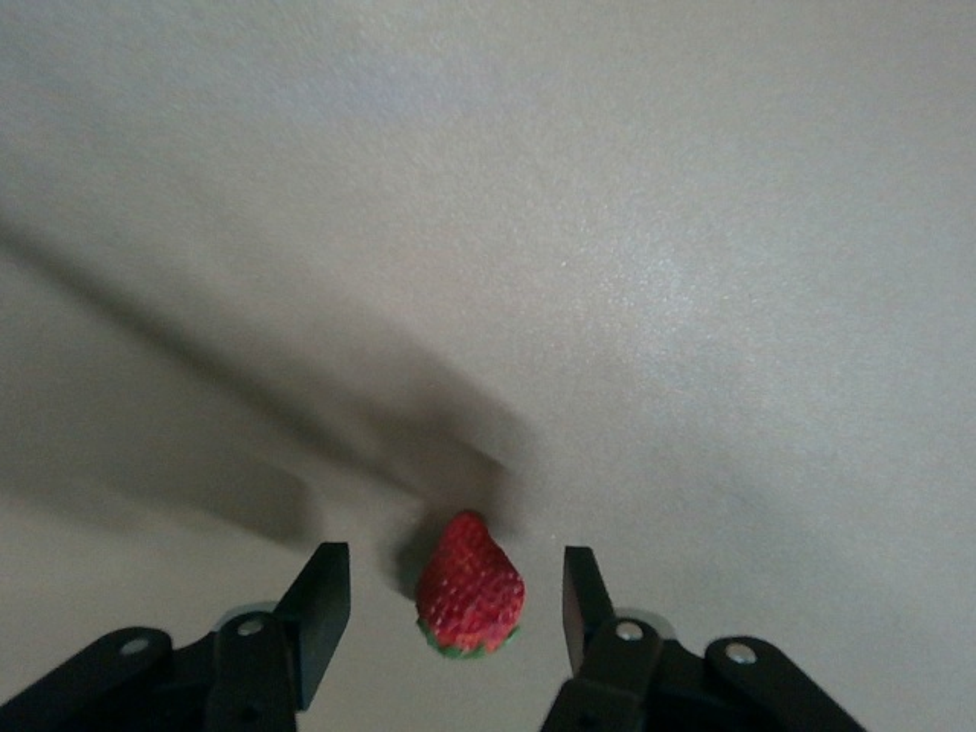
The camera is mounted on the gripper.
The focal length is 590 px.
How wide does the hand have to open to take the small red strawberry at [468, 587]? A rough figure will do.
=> 3 cm.
